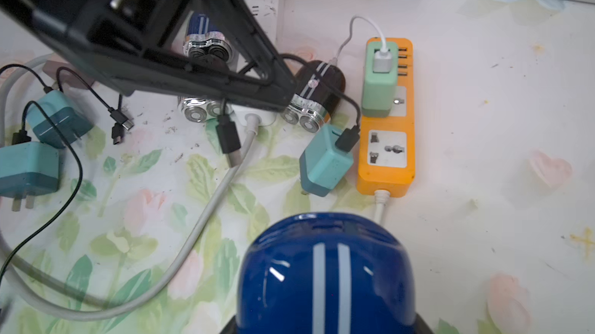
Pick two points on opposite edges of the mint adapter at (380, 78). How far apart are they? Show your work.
True size ≈ 2.5 cm
Edges: (364, 77), (397, 80)
Size in pixels = sqrt((397 - 364)^2 + (80 - 77)^2) = 33 px
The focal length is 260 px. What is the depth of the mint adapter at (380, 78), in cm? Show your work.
Depth = focal length * true size / size in pixels = 260 * 2.5 / 33 = 19.7 cm
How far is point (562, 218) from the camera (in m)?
0.229
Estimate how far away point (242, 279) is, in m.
0.071
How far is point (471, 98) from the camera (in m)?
0.277
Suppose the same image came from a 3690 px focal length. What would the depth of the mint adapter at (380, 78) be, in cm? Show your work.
Depth = focal length * true size / size in pixels = 3690 * 2.5 / 33 = 279.5 cm
